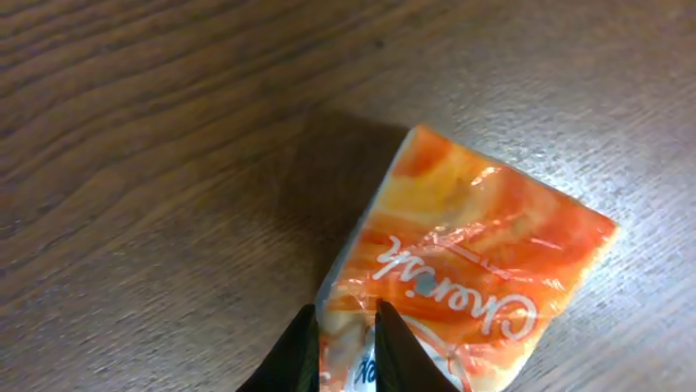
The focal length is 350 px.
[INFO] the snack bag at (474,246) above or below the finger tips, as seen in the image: Above
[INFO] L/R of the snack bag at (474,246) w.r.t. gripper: Right
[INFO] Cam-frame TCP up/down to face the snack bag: Up
